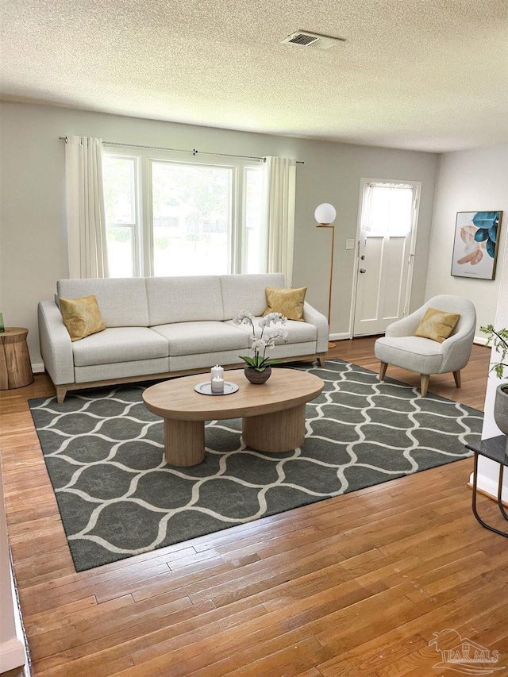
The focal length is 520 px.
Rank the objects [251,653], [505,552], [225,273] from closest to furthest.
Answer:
[251,653], [505,552], [225,273]

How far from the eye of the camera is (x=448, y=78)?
3547mm

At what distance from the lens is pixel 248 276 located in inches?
227

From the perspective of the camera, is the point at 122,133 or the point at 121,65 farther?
the point at 122,133

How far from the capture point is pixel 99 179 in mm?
4988

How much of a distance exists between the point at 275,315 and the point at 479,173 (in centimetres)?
475

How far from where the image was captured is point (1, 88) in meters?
4.14

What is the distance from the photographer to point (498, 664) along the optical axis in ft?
5.81

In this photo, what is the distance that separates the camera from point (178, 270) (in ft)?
18.9

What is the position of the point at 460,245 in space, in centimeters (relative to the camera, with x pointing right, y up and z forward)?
(281, 126, 700)

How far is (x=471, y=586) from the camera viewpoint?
216 centimetres

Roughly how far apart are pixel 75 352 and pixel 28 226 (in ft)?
4.82

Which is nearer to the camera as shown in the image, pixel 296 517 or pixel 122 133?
pixel 296 517

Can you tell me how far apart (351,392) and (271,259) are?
2.11m

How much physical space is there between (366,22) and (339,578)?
105 inches

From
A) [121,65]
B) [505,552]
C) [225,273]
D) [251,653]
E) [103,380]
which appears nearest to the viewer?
[251,653]

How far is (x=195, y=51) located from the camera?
3139 millimetres

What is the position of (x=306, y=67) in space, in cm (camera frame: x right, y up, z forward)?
(34, 177, 336)

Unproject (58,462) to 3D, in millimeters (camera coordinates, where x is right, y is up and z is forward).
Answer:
(-1228, -777, 3234)

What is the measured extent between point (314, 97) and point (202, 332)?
7.46 feet

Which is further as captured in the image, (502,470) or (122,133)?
(122,133)

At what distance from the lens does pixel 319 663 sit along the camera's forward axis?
176 cm

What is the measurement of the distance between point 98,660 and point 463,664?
4.12 ft
